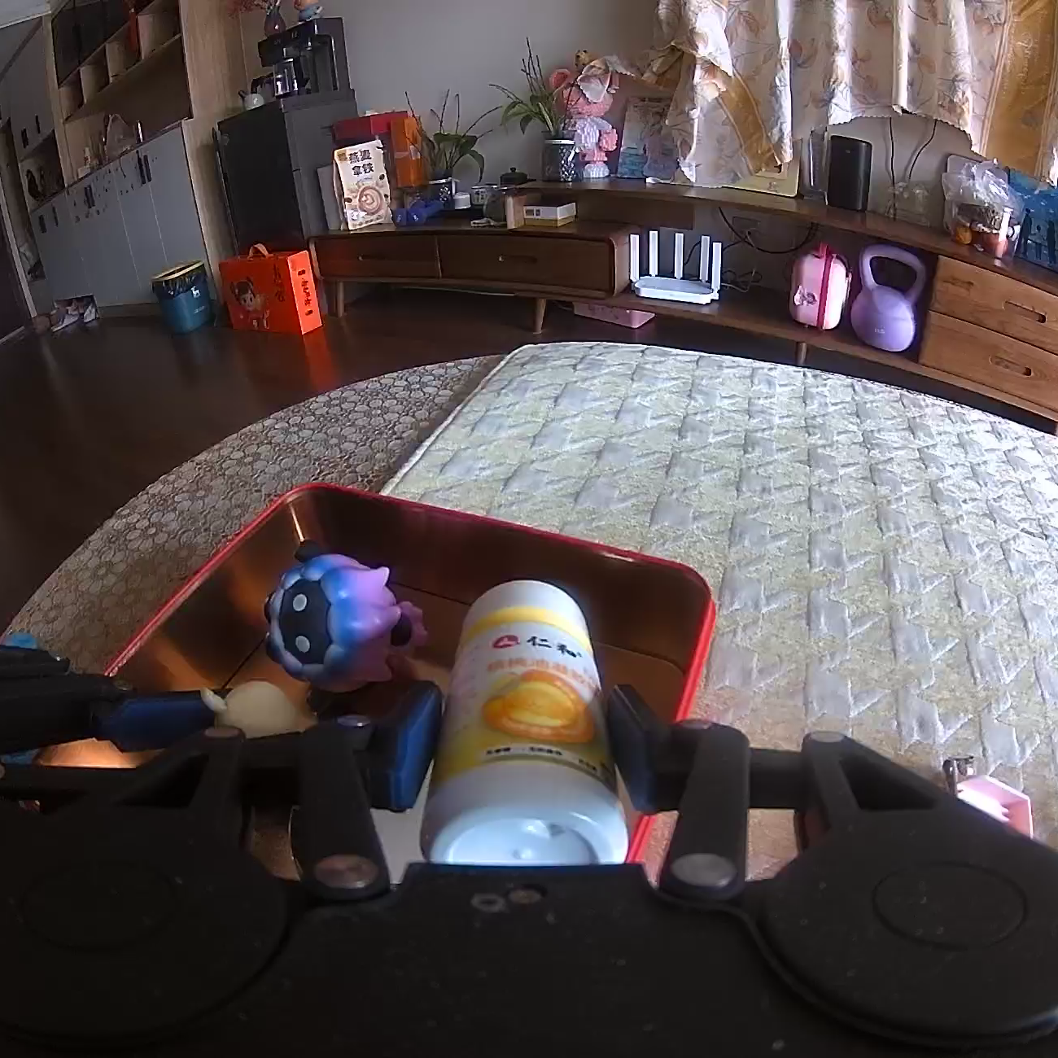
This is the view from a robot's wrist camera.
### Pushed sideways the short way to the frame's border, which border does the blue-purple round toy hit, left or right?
left

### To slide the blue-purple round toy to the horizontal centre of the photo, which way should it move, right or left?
right

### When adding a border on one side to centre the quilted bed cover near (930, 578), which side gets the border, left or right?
right

